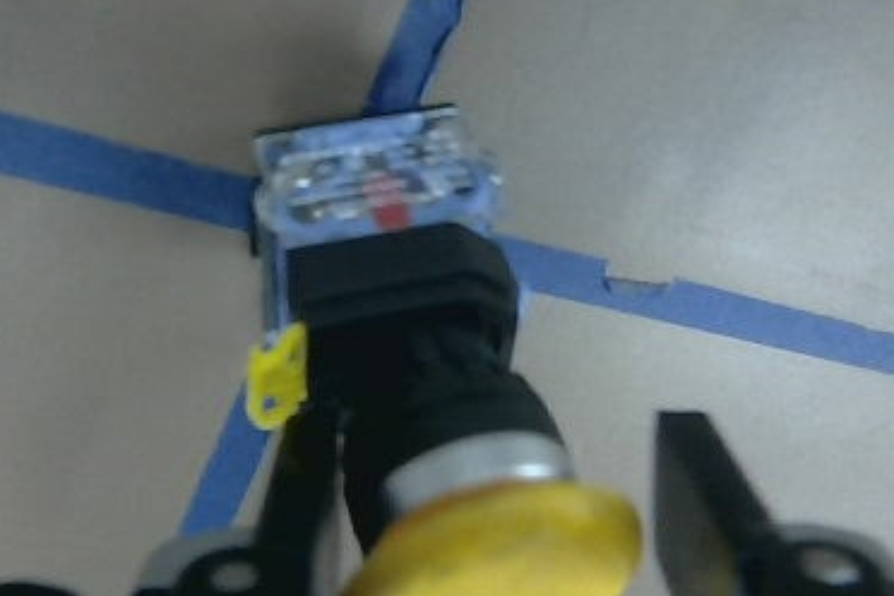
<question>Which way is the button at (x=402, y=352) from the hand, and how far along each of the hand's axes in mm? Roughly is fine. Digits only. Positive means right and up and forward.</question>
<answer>-14, +20, -7</answer>
